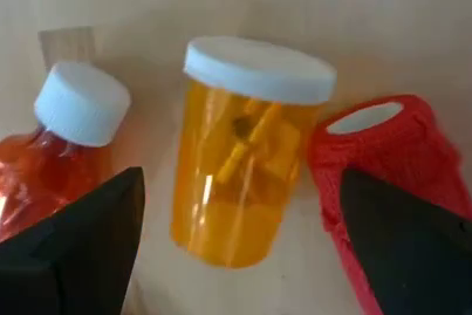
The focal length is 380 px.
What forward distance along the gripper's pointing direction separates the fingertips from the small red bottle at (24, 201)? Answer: 14mm
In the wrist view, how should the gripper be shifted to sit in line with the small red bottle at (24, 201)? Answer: 73mm to the left / 15mm down
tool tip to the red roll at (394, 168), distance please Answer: 43mm
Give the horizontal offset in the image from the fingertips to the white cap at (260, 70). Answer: 4mm to the right
